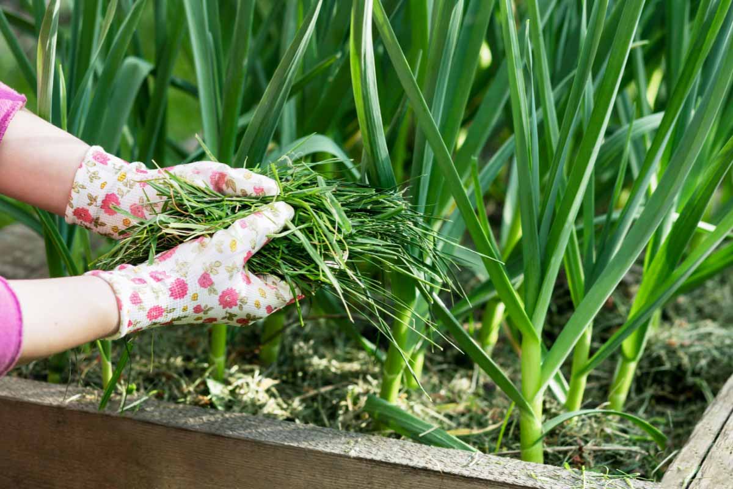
Can u tell how long the thick green stem located at <534, 399> is
12.5 cm

Report the point-to-point distance between the glove cuff located at <120, 297> and the floral pattern glove located at <140, 197>.
14.1 cm

In terms of depth, which comes first from the camera: the glove cuff located at <120, 297> or the thick green stem located at <534, 399>?
the glove cuff

how far is the thick green stem located at <534, 399> from the green plant leaf located at <607, 412> in real life
8.0 cm

